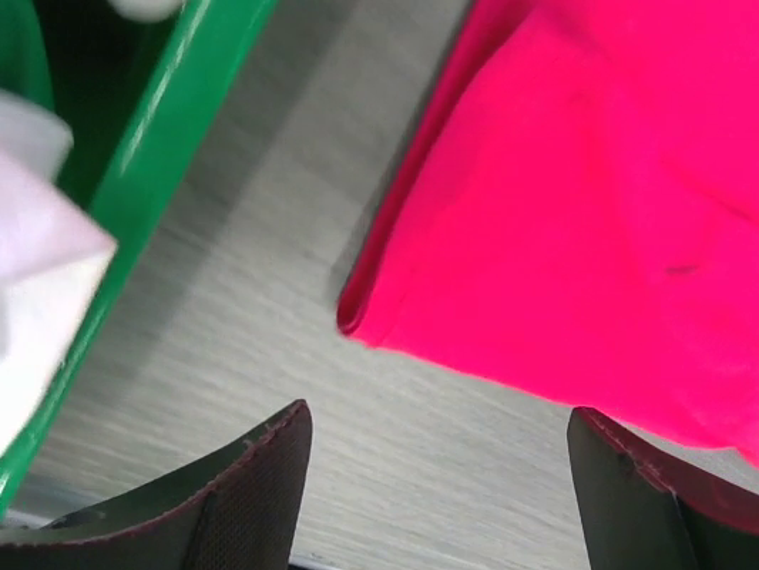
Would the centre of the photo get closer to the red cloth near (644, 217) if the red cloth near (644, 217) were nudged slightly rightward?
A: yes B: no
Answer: B: no
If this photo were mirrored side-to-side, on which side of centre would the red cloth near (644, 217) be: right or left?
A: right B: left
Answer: B: left
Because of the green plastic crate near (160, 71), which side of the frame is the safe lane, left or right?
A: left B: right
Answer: B: right
